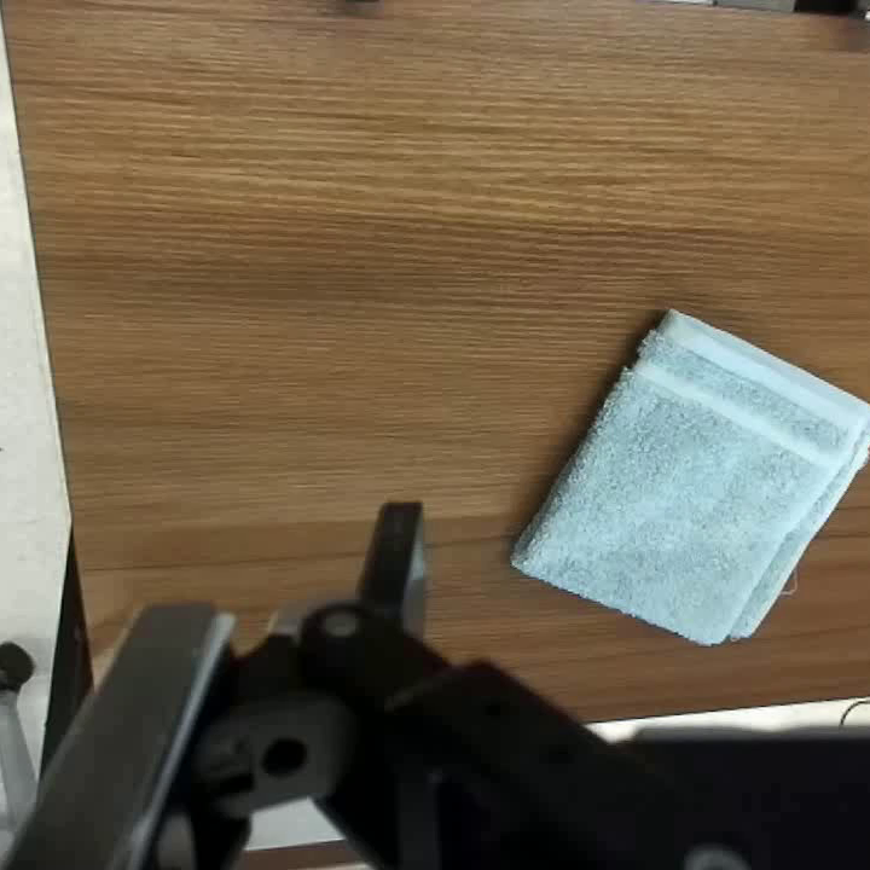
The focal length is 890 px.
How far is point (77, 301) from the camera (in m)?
0.431
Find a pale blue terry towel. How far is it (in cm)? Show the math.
Location: (720, 454)
Edge pixels: (623, 611), (779, 360)
Size in pixels = sqrt((779 - 623)^2 + (611 - 360)^2) = 296 px
Actual size: about 18.5 cm
Distance = focal length * actual size / size in pixels = 890 * 18.5 / 296 = 55.6 cm
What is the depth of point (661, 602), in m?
0.568
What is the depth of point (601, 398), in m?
0.510
